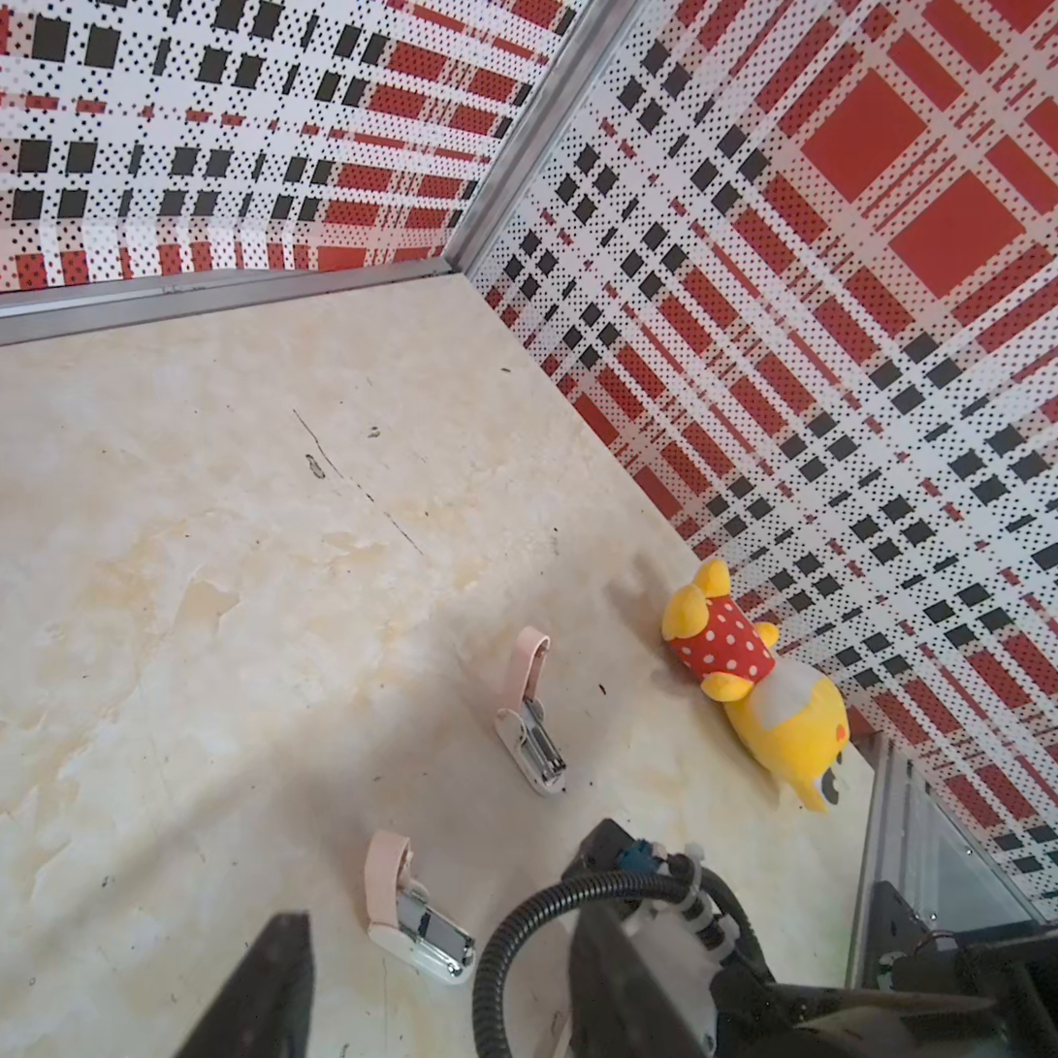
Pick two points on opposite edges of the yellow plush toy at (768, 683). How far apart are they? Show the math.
Real size ≈ 7.6 cm
Edges: (729, 719), (794, 660)
Size in the image = √((794 - 729)² + (719 - 660)²) = 88 px
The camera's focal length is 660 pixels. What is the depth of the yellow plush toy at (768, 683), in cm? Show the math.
Depth = focal length · real size / size in the image = 660 · 7.6 / 88 = 57.0 cm
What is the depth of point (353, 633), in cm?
43.7
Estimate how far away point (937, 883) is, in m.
0.666
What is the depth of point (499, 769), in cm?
44.6
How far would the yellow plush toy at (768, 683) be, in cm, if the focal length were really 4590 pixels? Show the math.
Depth = focal length · real size / size in the image = 4590 · 7.6 / 88 = 396.4 cm
